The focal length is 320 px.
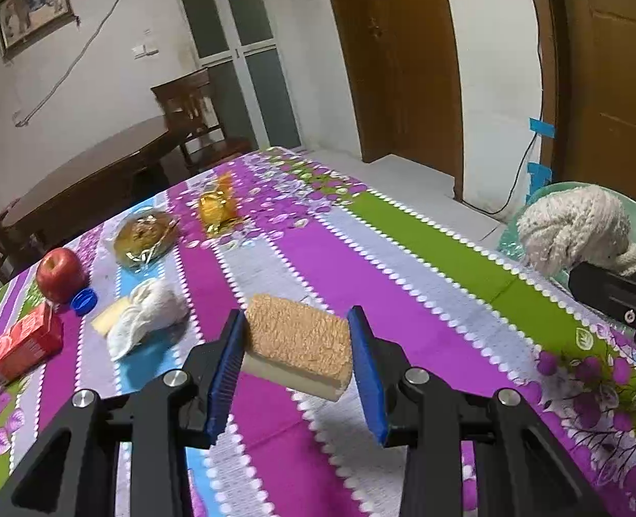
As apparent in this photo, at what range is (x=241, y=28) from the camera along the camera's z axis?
1.87 meters

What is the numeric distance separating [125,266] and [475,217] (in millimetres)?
1571

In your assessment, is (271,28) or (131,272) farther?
(271,28)

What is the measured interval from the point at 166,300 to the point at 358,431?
0.616ft

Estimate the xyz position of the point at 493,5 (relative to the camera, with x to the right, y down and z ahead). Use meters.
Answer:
(0.728, -0.985, 0.802)

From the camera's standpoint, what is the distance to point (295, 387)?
11.9cm

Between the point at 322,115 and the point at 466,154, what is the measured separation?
1.41m

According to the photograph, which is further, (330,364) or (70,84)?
(70,84)

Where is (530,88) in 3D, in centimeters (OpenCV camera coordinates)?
(86.5, -65.6, 90.9)

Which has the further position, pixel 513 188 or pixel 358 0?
pixel 358 0

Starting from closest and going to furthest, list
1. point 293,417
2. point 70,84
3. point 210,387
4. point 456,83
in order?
1. point 210,387
2. point 293,417
3. point 456,83
4. point 70,84

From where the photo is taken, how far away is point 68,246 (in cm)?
49.9

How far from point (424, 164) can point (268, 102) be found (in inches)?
51.81

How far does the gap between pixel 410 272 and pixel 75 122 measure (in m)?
2.32

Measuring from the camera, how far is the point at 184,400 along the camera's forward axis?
0.07 m

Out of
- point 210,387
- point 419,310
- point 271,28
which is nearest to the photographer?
point 210,387

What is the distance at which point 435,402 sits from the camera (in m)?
0.07

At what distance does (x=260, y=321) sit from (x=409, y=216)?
252 mm

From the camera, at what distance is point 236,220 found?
0.41m

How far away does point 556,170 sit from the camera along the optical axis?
1.05 meters

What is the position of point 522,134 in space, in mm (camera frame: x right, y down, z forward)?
(884, -511, 1068)

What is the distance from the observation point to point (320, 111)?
241.4 centimetres

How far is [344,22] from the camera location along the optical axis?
159.2cm
